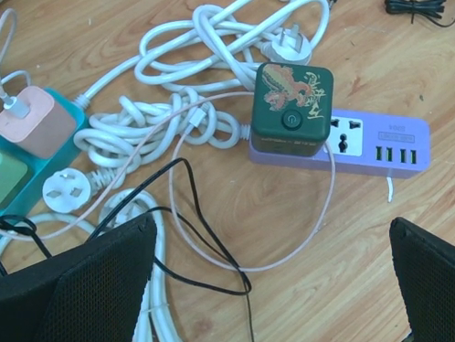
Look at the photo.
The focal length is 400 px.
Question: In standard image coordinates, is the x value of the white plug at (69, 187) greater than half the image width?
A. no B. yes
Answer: A.

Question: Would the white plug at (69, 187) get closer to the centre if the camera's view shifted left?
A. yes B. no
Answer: A.

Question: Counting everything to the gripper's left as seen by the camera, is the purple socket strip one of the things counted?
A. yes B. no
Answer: B.

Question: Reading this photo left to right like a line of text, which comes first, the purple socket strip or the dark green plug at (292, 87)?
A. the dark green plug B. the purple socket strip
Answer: A.

